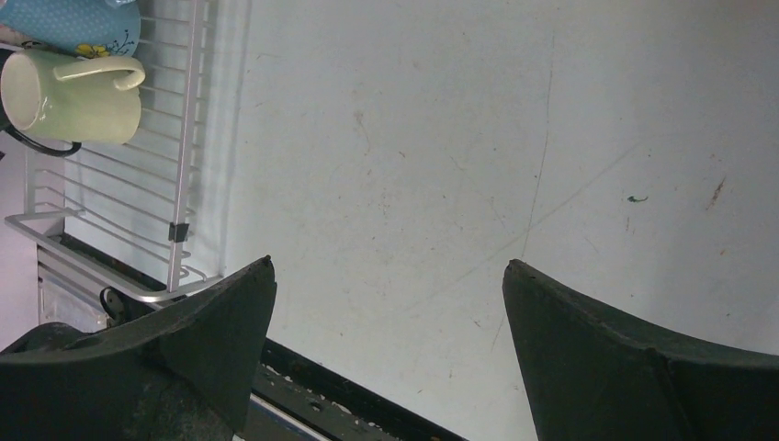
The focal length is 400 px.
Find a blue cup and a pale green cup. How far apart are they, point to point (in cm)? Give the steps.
Blue cup: at (87, 28), depth ≈ 38.3 cm
Pale green cup: at (72, 100), depth ≈ 37.8 cm
Difference in the image plane ≈ 7.3 cm
Depth difference = 38.3 − 37.8 = 0.5 cm
Total distance = √(difference in the image plane² + depth difference²) = √(7.3² + 0.5²) = 7.3 cm
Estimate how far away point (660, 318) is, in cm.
28.7
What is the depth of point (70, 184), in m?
0.60
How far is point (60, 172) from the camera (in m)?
0.60
